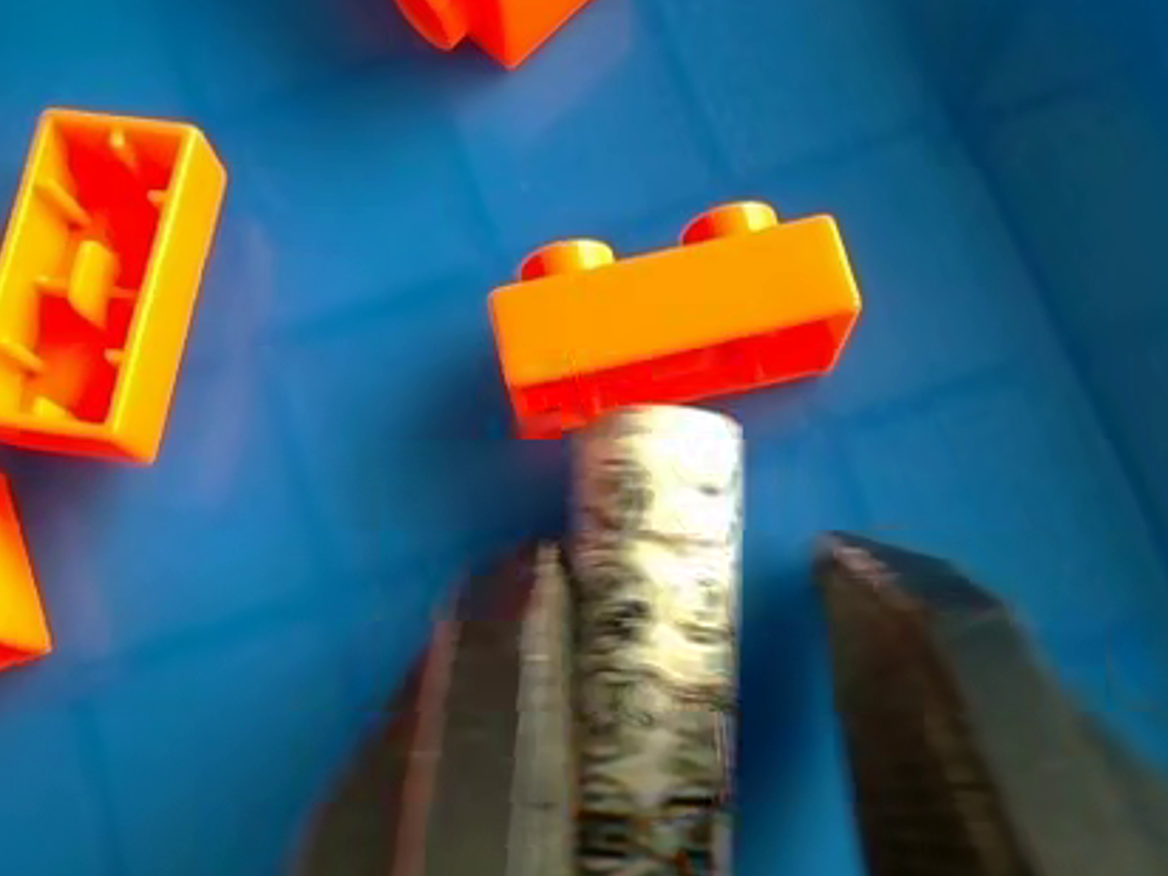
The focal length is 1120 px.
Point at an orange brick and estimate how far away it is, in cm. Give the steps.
Location: (676, 316)
Edges: (496, 354), (852, 270)
Size in the image = √((852 - 496)² + (354 - 270)²) = 366 px
Real size ≈ 3.1 cm
Distance = focal length · real size / size in the image = 1120 · 3.1 / 366 = 9.5 cm
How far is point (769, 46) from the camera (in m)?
0.114
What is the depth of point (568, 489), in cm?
10.5
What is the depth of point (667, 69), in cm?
11.4
